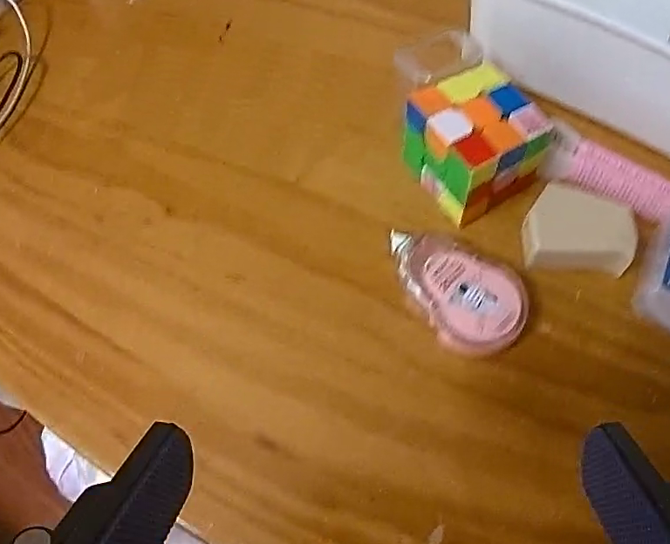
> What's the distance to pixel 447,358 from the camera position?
25.6 centimeters
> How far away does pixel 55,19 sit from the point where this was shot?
40.9 centimeters
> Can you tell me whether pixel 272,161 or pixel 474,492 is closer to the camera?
pixel 474,492
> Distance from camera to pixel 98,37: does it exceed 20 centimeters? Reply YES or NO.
YES
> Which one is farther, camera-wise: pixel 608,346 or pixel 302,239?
pixel 302,239
